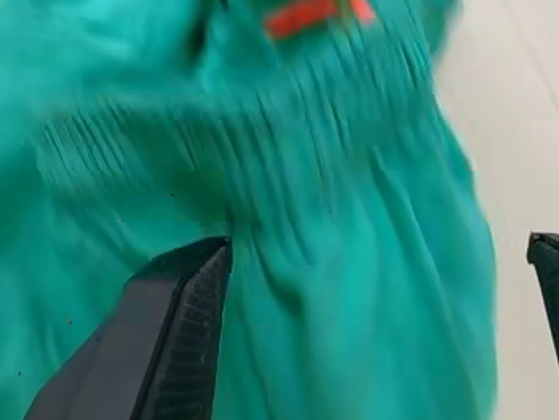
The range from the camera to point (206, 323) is 85 millimeters.
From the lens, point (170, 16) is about 202 millimeters away.
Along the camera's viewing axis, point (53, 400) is 66 millimeters out.
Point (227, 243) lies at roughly 100 millimeters from the camera.
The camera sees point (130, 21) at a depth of 204 millimeters.
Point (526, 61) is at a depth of 333 millimeters.
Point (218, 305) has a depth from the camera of 95 millimeters.
